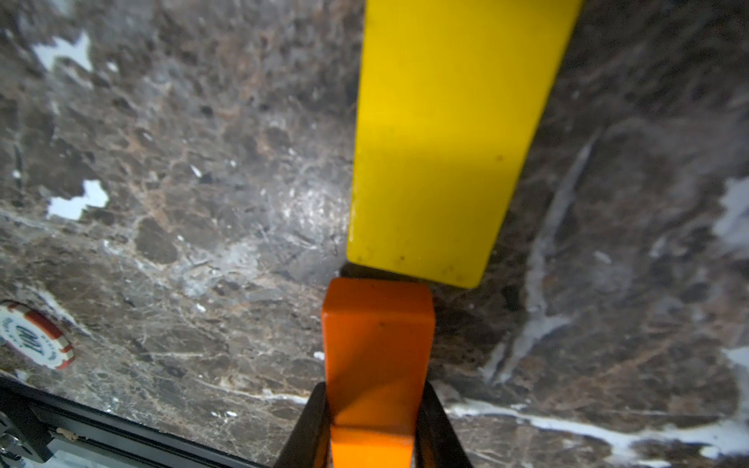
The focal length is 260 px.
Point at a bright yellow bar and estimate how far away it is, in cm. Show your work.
Position in the image: (461, 62)
Edge pixels: (357, 129), (529, 144)
Apparent size = sqrt((529 - 357)^2 + (144 - 129)^2) = 173 px
Actual size: about 2.9 cm
Depth = focal length * actual size / apparent size = 260 * 2.9 / 173 = 4.4 cm
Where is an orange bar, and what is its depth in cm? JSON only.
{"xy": [378, 316], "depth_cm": 6.5}
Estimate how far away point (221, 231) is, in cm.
8.2
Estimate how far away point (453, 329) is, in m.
0.081
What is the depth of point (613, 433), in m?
0.087
